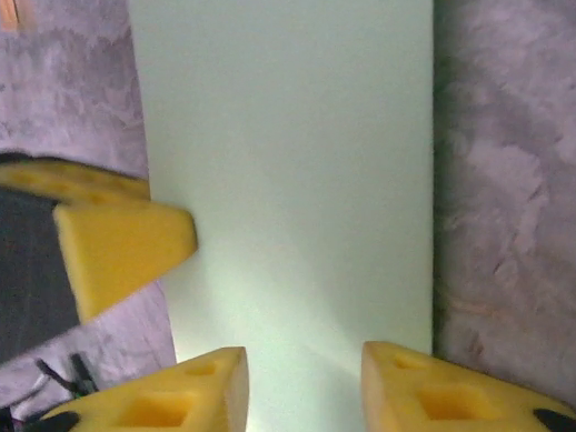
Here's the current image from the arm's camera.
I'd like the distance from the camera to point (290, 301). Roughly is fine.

11 centimetres.

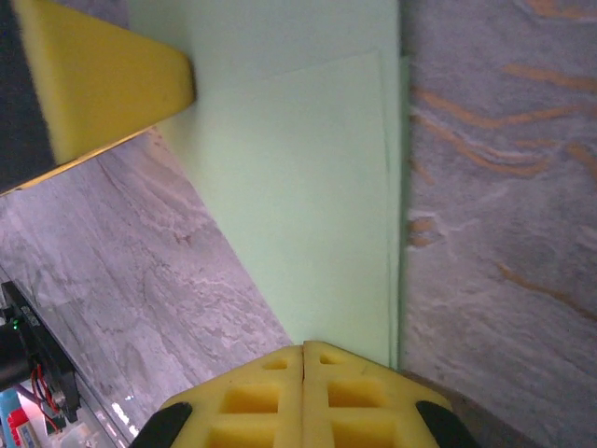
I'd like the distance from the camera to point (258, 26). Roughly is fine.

8 centimetres.

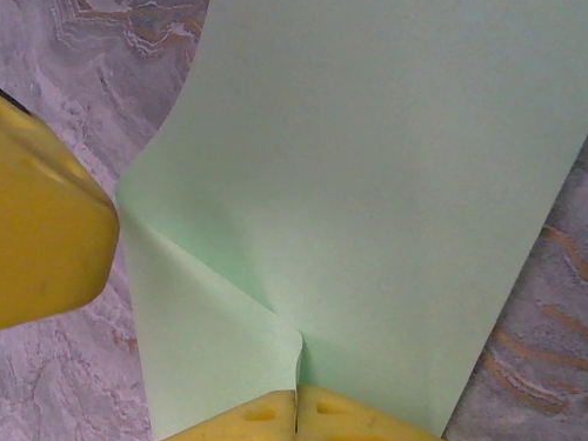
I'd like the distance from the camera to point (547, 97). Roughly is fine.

8 centimetres.

